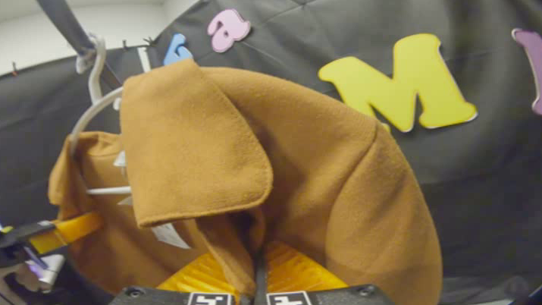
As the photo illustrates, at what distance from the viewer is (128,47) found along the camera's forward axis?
810 millimetres

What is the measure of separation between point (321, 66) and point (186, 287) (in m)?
0.61

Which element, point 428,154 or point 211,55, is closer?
point 428,154

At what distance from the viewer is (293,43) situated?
0.57m

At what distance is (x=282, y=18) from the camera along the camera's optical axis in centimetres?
55.6

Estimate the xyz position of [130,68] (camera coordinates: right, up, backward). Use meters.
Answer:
(-0.622, 0.451, -0.820)

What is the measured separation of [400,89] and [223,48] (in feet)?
1.81

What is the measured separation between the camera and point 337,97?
577 mm

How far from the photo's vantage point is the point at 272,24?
1.911ft

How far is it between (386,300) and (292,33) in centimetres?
67.3

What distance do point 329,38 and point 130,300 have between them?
63.6 centimetres

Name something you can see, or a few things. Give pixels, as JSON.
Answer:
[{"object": "garment", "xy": [324, 180]}]

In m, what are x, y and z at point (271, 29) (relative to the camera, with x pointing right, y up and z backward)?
(0.010, 0.423, -0.592)

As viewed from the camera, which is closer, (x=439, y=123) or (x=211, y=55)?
(x=439, y=123)

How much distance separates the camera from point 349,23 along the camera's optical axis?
17.77 inches

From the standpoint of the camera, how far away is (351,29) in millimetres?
457

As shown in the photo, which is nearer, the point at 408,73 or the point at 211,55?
the point at 408,73

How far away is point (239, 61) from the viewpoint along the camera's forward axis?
0.67 metres
